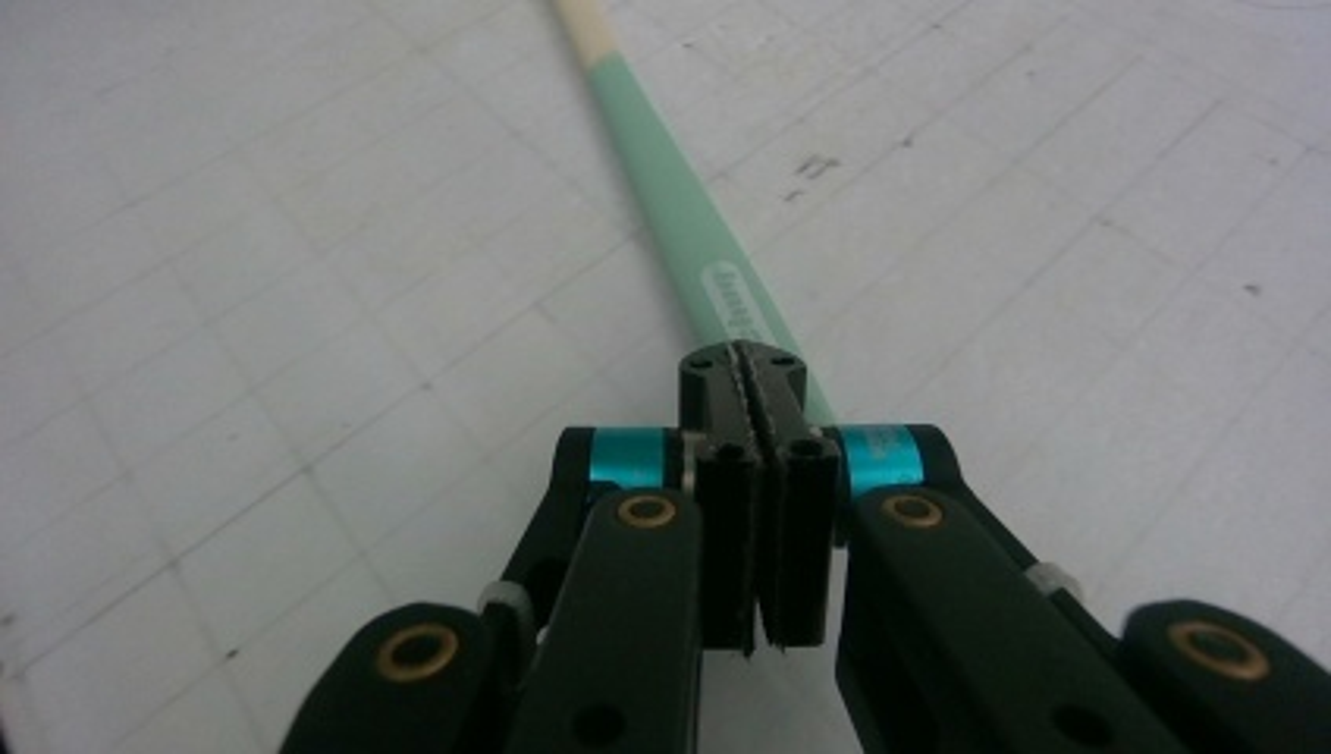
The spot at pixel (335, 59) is 0mm above the table.
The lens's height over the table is 106mm.
